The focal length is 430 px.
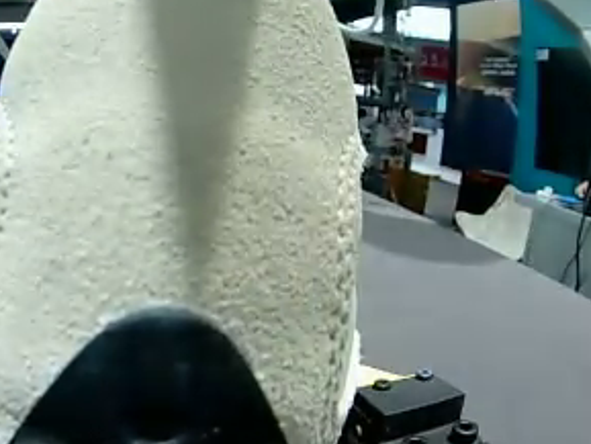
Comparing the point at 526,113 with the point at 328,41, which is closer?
the point at 328,41

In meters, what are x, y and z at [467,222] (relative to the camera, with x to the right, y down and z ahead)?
(0.930, 0.009, 2.187)

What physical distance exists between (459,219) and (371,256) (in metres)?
2.064

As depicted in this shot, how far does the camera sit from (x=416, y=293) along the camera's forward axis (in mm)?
268

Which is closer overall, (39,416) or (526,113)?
(39,416)

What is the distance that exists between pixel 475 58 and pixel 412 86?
176.6 centimetres

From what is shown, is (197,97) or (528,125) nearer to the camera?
(197,97)

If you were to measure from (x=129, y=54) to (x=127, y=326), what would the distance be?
40 millimetres

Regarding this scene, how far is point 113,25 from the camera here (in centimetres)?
5.7

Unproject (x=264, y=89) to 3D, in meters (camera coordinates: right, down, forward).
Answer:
(-0.004, -0.020, 0.065)

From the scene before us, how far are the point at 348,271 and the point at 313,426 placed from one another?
24 millimetres

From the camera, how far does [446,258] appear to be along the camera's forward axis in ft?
1.150

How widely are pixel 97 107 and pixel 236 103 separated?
0.067 ft

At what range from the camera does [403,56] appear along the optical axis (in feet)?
9.004

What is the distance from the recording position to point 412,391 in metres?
0.084

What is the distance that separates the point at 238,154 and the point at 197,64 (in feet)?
0.050

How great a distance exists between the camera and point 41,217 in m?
0.052

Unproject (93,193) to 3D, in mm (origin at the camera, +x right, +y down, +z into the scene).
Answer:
(-27, -4, 54)

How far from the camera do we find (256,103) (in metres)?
0.064

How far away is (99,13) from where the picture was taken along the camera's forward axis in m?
0.057

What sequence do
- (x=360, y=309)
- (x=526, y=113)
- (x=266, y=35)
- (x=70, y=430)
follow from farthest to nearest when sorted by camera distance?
1. (x=526, y=113)
2. (x=360, y=309)
3. (x=266, y=35)
4. (x=70, y=430)

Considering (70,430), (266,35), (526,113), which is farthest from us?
(526,113)

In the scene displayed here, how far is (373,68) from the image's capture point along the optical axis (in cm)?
282.5
